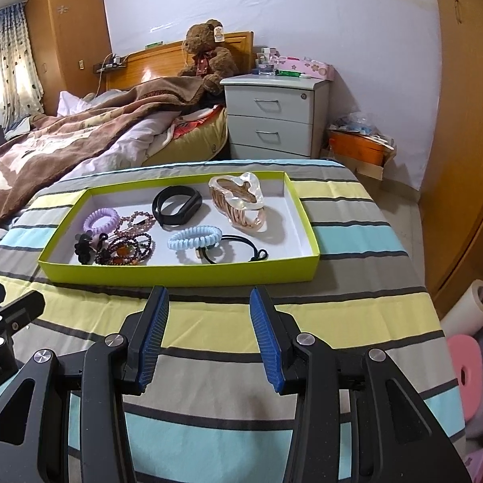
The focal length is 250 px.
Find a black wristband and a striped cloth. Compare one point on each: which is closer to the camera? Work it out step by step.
Black wristband: at (181, 217), depth: about 27.5 cm
Striped cloth: at (210, 420), depth: about 12.8 cm
Depths: 12.8 < 27.5
Closer: striped cloth
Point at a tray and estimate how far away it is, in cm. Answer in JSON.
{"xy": [285, 234], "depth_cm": 25.6}
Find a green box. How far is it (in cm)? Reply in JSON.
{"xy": [281, 270], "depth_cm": 19.5}
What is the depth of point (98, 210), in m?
0.34
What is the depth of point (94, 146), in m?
0.78
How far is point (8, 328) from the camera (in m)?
0.10
